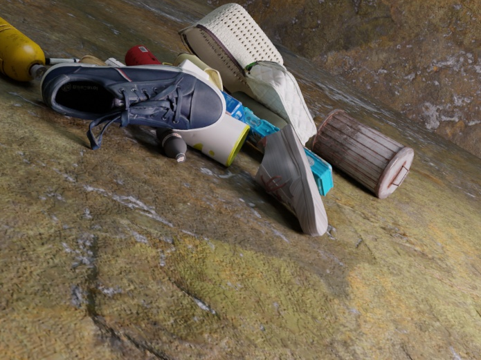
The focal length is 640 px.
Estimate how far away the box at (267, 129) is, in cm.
124.5
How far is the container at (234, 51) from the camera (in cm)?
152.2
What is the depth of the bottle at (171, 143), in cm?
104.4
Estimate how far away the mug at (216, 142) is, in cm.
112.5
